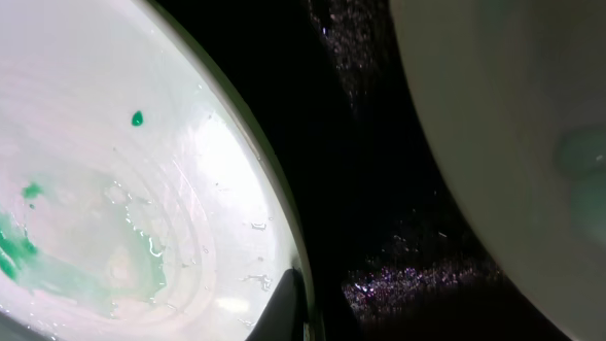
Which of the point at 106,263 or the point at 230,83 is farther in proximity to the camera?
the point at 106,263

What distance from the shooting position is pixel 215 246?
0.353 ft

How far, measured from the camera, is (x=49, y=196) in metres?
0.119

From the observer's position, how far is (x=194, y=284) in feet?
0.388

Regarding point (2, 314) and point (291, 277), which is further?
point (2, 314)

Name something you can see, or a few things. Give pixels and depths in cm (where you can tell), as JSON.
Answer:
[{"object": "tray", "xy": [205, 155], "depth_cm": 9.3}, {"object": "white plate", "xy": [524, 102]}]

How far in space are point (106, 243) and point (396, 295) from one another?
4.08 inches

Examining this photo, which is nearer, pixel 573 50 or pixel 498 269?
pixel 573 50

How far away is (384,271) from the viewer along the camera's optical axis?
95 mm

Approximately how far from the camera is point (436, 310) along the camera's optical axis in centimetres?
9.6

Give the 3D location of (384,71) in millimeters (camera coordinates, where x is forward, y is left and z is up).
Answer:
(69, -17, 20)

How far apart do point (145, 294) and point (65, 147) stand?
6.1 cm

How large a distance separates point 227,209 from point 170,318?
0.207ft

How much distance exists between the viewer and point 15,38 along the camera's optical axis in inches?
3.69

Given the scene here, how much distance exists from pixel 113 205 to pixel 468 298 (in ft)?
0.374

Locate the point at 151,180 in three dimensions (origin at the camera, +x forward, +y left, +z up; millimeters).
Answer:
(103, 47, -3)

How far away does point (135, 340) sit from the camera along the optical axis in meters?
0.142

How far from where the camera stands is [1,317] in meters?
0.156
